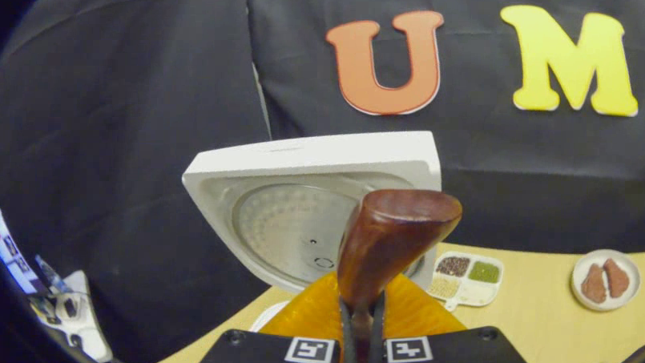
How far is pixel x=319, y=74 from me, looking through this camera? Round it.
around 24 in

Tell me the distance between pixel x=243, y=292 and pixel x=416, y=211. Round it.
around 42 in

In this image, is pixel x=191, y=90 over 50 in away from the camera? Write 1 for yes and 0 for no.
0

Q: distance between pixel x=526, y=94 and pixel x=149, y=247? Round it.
around 55 in

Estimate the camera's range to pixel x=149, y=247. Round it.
around 34 in

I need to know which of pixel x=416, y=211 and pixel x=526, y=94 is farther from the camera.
pixel x=526, y=94

